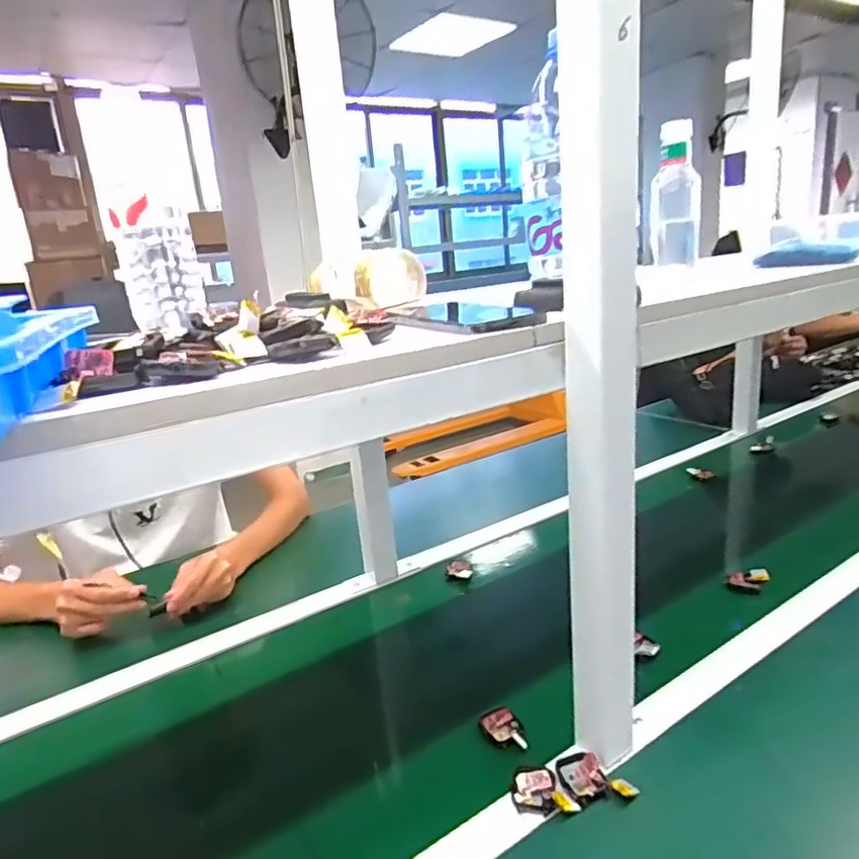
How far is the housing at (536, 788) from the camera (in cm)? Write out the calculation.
Endpoints: (534, 767), (534, 814)
True size ≈ 4.2 cm
Apparent size = 814 − 767 = 47 px
Focal length ≈ 610 px
Depth = focal length × true size / apparent size = 610 × 4.2 / 47 = 54.5 cm
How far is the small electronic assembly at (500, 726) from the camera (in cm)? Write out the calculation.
Endpoints: (496, 708), (524, 750)
True size ≈ 5.2 cm
Apparent size = √((524 − 496)² + (750 − 708)²) = 50 px
Depth = focal length × true size / apparent size = 610 × 5.2 / 50 = 63.4 cm
